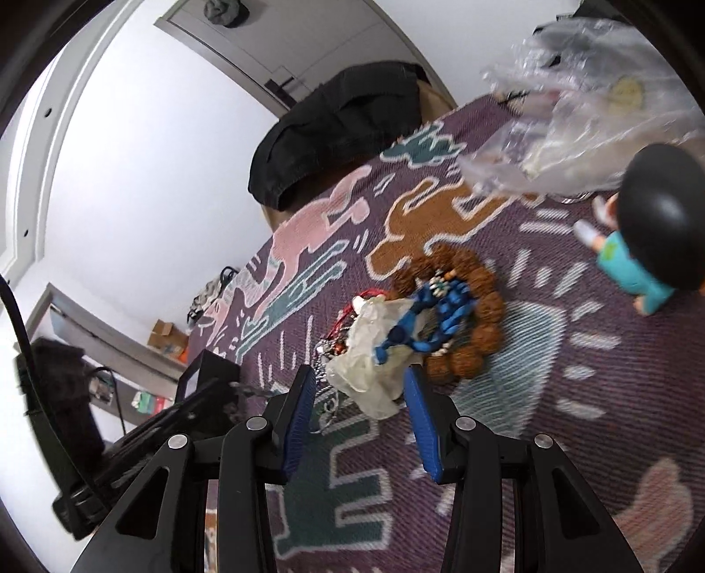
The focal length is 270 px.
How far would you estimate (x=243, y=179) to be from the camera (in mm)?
1453

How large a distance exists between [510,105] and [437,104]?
24.9cm

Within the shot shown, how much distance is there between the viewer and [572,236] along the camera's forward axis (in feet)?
0.454

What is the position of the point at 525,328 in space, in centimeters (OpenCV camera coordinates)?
(10.1, 1.5, 13.9)

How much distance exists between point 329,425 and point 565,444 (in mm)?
168

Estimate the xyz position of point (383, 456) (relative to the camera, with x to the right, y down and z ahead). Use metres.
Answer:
(0.018, 0.100, 0.158)

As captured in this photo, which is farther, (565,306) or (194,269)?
(194,269)

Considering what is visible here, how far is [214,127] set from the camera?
46.19 inches

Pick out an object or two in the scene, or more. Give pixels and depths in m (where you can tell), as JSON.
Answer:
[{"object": "brown bead bracelet", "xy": [487, 308]}, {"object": "blue bead string", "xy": [434, 315]}, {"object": "pale gauze pouch", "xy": [369, 346], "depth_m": 0.147}]

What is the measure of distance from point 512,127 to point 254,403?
0.396 m

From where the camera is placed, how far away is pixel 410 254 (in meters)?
0.239

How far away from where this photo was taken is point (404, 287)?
0.186 m

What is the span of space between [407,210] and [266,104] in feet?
4.761

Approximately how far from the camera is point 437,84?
1151 mm

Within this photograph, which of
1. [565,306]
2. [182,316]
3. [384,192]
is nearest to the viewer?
[565,306]

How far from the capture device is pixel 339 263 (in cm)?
31.0

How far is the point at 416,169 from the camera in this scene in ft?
0.998

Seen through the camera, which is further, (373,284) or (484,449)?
(373,284)
